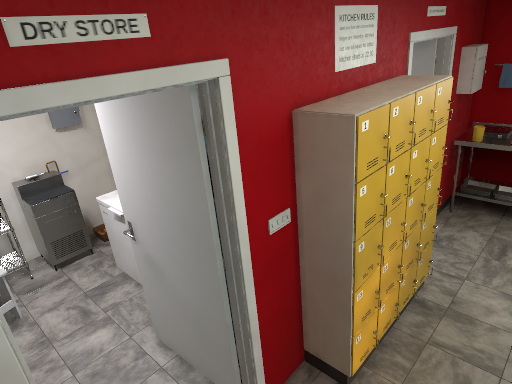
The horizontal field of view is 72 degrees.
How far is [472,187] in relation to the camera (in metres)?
4.234

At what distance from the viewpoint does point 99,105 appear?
6.845ft

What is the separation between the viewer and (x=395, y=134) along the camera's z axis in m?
1.927

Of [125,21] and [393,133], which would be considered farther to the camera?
[393,133]

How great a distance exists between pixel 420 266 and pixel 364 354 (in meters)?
0.923

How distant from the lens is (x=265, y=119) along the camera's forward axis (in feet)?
5.577

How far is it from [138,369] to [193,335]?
600 mm

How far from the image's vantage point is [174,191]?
6.139ft

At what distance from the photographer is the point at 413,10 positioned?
2.612 meters

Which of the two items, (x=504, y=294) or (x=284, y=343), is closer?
(x=284, y=343)

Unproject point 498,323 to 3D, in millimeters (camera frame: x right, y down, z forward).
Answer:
(1827, 991, 2679)

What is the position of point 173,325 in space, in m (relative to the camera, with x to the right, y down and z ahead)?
(-0.587, 0.950, 2.531)

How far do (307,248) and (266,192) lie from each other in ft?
1.634

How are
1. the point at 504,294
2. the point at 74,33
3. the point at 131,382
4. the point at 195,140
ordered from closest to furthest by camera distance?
1. the point at 74,33
2. the point at 195,140
3. the point at 131,382
4. the point at 504,294

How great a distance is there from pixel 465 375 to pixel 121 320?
2641 mm

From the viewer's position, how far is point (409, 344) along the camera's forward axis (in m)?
2.576

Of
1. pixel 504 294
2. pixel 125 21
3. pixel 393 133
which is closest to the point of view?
pixel 125 21

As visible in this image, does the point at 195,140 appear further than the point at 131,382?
No

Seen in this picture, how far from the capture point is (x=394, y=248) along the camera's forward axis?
7.552ft

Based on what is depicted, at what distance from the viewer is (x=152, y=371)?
2.562 m

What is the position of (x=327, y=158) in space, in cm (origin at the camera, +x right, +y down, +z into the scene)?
(35.7, -16.7, 177.4)

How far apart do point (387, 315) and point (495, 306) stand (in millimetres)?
1051

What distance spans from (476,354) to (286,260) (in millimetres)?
1562
